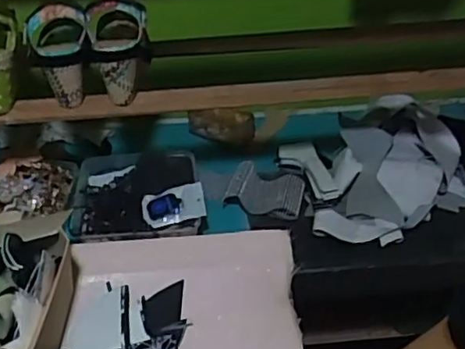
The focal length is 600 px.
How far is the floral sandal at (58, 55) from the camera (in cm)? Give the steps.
Endpoints: (60, 1), (60, 105)
True size ≈ 14.2 cm
Apparent size = 105 − 1 = 104 px
Distance = focal length × true size ÷ apparent size = 600 × 14.2 ÷ 104 = 81.9 cm
